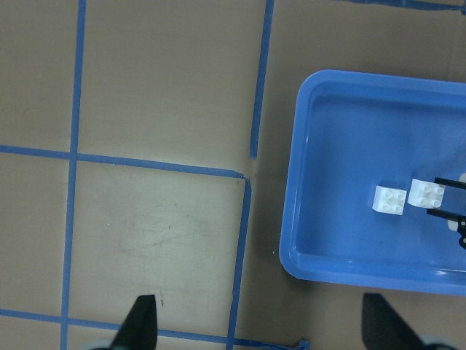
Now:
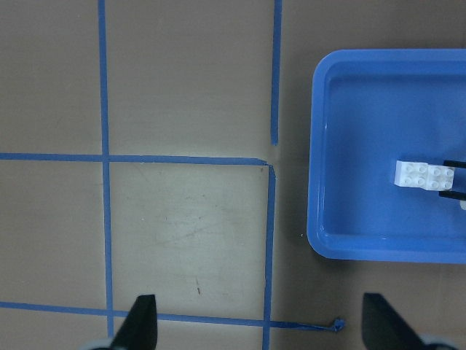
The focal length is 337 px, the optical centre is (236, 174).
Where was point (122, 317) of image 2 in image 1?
[77, 325]
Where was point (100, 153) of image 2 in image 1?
[68, 150]
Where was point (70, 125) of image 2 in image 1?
[37, 117]
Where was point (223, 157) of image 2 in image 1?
[199, 166]
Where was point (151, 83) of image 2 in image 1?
[129, 82]
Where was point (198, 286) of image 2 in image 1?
[162, 298]
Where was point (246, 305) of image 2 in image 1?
[210, 320]
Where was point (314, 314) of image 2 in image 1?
[279, 334]
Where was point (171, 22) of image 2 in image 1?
[156, 20]
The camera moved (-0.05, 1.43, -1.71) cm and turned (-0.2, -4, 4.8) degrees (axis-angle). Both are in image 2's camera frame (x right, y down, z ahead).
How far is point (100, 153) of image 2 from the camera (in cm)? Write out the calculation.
Match in image 1: (68, 150)
Lens distortion: small
With the camera's turn undone = (68, 150) rotated by (0.2, 4, -4.8) degrees = (95, 162)
Parallax in y = 162 - 153 = 9 px, too small to triangulate
Depth by eye ≈ 49.4 cm
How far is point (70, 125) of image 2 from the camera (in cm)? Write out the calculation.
Match in image 1: (37, 117)
Lens distortion: small
With the camera's turn undone = (37, 117) rotated by (0.2, 4, -4.8) degrees = (64, 133)
Parallax in y = 133 - 125 = 8 px, too small to triangulate
Depth by eye ≈ 49.3 cm
